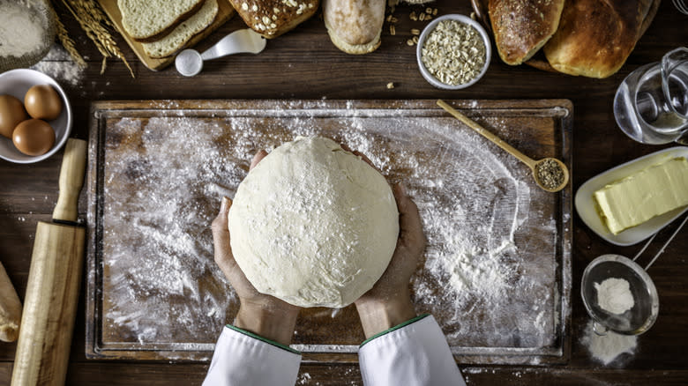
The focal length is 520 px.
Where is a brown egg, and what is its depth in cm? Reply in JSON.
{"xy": [33, 137], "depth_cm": 66.2}
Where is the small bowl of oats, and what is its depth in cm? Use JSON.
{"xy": [453, 52], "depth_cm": 67.3}
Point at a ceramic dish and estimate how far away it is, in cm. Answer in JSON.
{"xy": [430, 30], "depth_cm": 68.0}
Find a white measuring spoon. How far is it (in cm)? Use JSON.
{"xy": [219, 50], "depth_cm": 69.1}
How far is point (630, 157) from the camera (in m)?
0.70
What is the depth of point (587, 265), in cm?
69.4
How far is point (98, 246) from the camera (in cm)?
69.8
